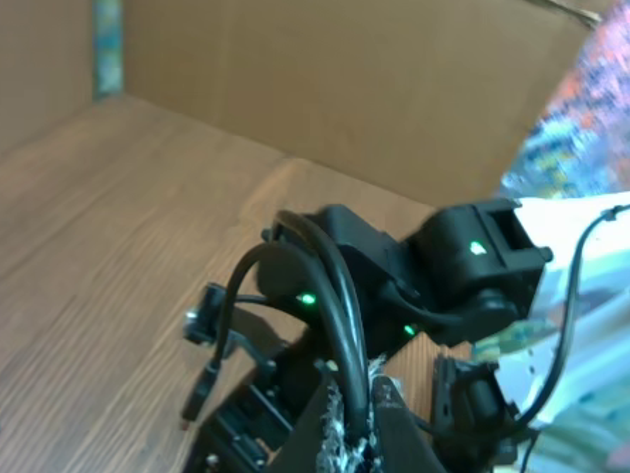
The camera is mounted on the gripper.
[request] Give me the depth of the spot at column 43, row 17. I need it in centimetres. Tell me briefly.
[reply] The estimated depth of the spot at column 43, row 17 from the camera is 76.5 cm.
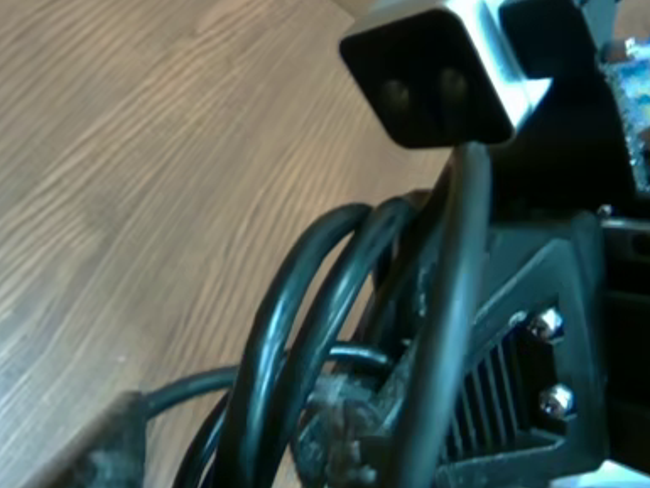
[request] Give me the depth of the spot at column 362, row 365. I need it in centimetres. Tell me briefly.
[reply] The estimated depth of the spot at column 362, row 365 from the camera is 12.4 cm.
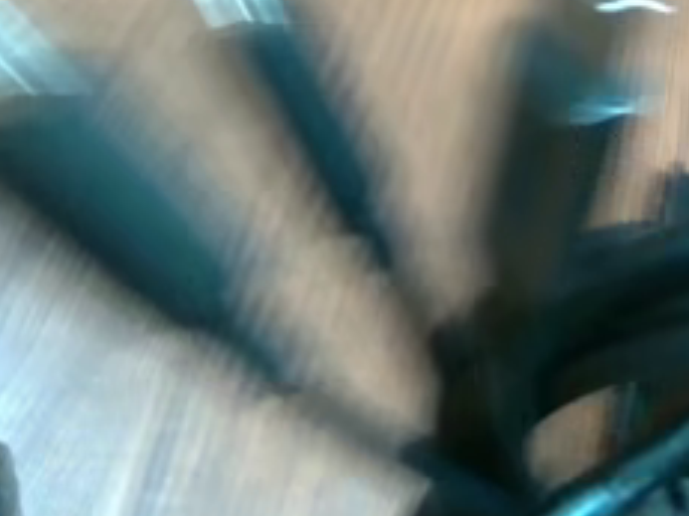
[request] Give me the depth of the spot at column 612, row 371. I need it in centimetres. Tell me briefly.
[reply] The estimated depth of the spot at column 612, row 371 from the camera is 10.3 cm.
